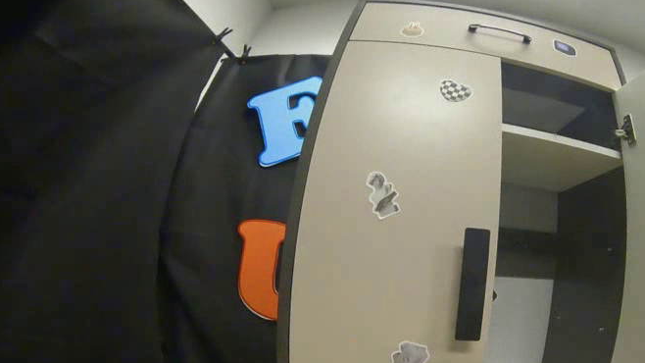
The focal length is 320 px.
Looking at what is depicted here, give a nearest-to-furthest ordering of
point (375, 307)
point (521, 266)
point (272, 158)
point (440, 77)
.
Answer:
point (375, 307)
point (440, 77)
point (521, 266)
point (272, 158)

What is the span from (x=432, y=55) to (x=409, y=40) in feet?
0.176

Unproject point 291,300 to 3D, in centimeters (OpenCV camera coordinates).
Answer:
(-4.3, 15.3, 34.6)

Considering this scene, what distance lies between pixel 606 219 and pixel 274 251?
30.39 inches

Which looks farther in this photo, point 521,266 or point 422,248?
point 521,266

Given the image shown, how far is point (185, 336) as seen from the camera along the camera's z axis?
74.0cm

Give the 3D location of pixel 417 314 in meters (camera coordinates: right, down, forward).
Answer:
(0.101, 0.170, 0.312)

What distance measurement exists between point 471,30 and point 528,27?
126 mm

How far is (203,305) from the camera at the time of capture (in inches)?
30.26

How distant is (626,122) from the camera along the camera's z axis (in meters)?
0.320

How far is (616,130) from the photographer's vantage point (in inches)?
13.47

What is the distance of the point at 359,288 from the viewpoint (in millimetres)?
335

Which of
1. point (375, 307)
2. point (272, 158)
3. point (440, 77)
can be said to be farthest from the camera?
point (272, 158)

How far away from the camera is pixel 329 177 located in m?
0.388

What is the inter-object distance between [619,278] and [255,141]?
3.209ft

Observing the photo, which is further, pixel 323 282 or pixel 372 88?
pixel 372 88

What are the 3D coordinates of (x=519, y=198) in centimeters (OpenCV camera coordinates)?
(41.2, 2.8, 57.1)

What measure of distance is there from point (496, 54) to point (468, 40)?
0.181 feet

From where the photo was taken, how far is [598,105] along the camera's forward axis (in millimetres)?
408

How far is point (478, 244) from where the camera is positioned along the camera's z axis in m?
0.295

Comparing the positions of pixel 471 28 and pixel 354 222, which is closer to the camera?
pixel 354 222

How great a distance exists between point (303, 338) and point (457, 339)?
0.591ft

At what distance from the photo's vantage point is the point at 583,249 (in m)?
0.413
